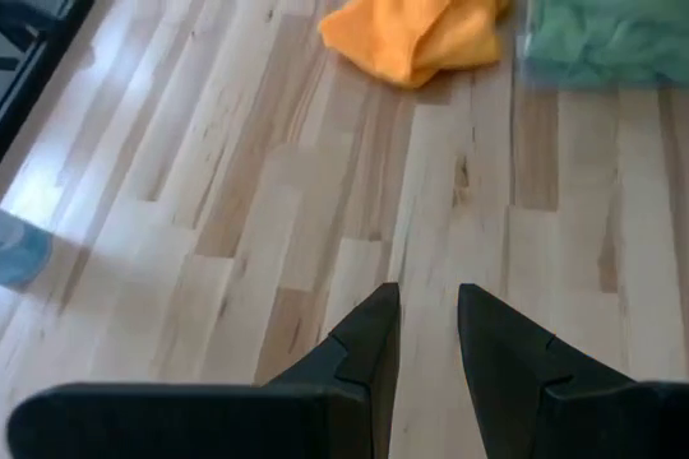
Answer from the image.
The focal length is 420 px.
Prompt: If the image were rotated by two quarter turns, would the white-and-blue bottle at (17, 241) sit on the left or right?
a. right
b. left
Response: a

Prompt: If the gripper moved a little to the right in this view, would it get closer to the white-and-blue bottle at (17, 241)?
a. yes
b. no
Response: b

